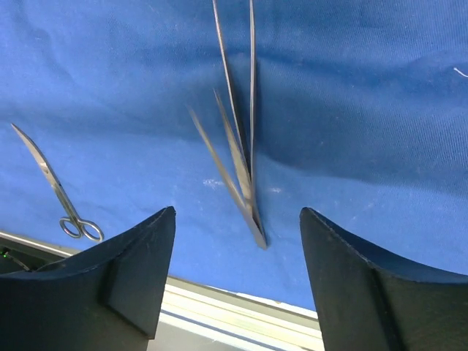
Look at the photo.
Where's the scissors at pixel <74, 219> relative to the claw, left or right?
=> Left, I think.
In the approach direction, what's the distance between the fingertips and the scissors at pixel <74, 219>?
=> 7.1 cm forward.
